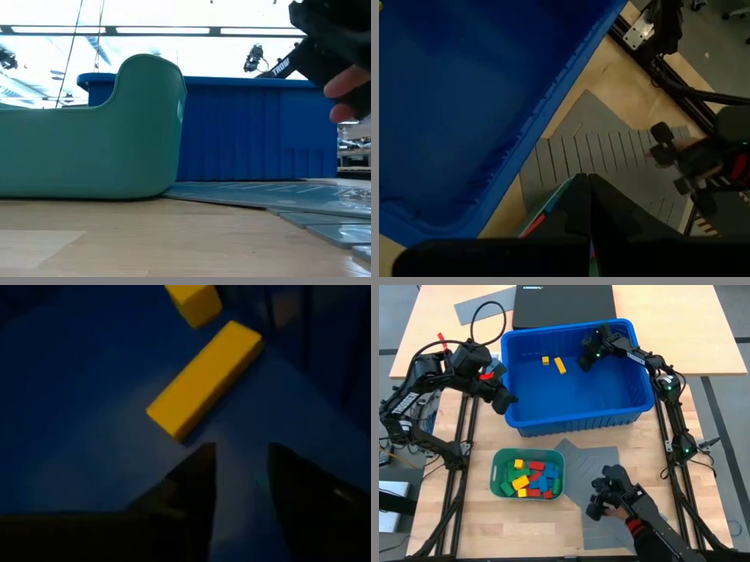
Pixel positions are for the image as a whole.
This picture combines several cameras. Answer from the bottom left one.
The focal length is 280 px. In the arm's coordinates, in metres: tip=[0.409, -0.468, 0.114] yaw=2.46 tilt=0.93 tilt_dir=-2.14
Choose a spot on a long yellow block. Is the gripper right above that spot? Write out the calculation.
Long yellow block: pixel (202, 379)
Where the gripper would land: (249, 495)
Offset right in the image ≈ -0.026 m
Offset up in the image ≈ 0.075 m
Image right, in the arm's axes = (cos(yaw), sin(yaw)) = (cos(2.46), sin(2.46)) = (-0.777, 0.630)
Image up, in the arm's axes = (-sin(yaw), cos(yaw)) = (-0.630, -0.777)
Move = offset right × image right + offset up × image up = -0.026 × (-0.777, 0.630) + 0.075 × (-0.630, -0.777) = (-0.027, -0.075) m
Target = tip + move = (0.409, -0.468) + (-0.027, -0.075) = (0.382, -0.543) m
Distance to move = √((-0.027)² + (-0.075)²) = 0.080 m
Lined up (within 0.02 m)? 0.080 ≥ 0.02, so no
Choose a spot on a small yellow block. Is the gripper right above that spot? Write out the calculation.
Small yellow block: pixel (192, 292)
Where the gripper would land: (249, 495)
Offset right in the image ≈ -0.031 m
Offset up in the image ≈ 0.138 m
Image right, in the arm's axes = (cos(yaw), sin(yaw)) = (cos(2.46), sin(2.46)) = (-0.777, 0.630)
Image up, in the arm's axes = (-sin(yaw), cos(yaw)) = (-0.630, -0.777)
Move = offset right × image right + offset up × image up = -0.031 × (-0.777, 0.630) + 0.138 × (-0.630, -0.777) = (-0.063, -0.127) m
Target = tip + move = (0.409, -0.468) + (-0.063, -0.127) = (0.346, -0.595) m
Distance to move = √((-0.063)² + (-0.127)²) = 0.142 m
Lined up (within 0.02 m)? 0.142 ≥ 0.02, so no
